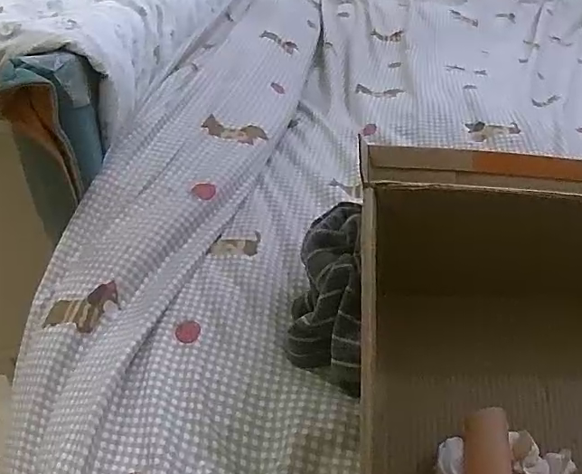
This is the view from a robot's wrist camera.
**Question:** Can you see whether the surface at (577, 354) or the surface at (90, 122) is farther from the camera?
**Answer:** the surface at (90, 122)

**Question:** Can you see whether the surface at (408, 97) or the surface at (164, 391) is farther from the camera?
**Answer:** the surface at (408, 97)

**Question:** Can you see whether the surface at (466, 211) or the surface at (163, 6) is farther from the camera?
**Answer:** the surface at (163, 6)

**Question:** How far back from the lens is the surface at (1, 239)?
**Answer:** approximately 30.4 inches

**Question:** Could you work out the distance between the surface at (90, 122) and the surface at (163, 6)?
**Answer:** approximately 12.8 inches

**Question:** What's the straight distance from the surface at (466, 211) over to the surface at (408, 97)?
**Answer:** approximately 21.8 inches

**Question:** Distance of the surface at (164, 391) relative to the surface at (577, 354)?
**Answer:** approximately 10.7 inches

